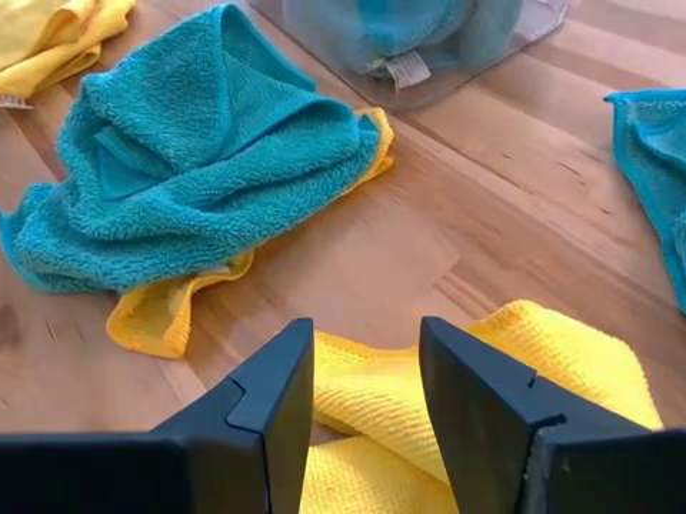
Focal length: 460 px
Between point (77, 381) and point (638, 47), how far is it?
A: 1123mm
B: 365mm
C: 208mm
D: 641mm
B
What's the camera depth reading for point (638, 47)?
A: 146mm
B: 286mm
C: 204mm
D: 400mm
B
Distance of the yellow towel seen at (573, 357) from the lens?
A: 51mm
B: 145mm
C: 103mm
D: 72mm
B
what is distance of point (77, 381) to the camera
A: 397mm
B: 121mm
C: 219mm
C
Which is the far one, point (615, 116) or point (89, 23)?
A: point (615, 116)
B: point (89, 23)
B
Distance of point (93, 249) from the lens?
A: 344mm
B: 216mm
B
